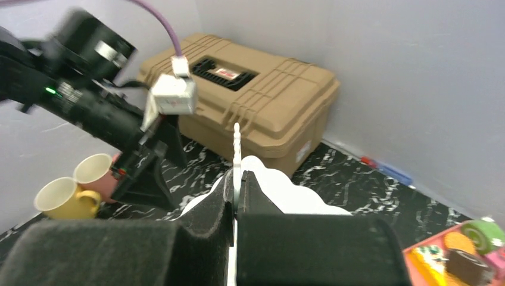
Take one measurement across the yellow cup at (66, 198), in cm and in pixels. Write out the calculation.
Actual size: about 12.6 cm
Opposite edges: (35, 198), (100, 198)
Size in the image = 100 - 35 = 65 px
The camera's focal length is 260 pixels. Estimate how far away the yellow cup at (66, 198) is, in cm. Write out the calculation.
Distance = focal length * actual size / size in the image = 260 * 12.6 / 65 = 50.4 cm
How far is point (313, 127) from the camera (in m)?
0.56
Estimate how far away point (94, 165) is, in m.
0.59
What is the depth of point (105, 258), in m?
0.03
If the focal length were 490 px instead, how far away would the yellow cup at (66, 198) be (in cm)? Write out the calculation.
Distance = focal length * actual size / size in the image = 490 * 12.6 / 65 = 95.0 cm
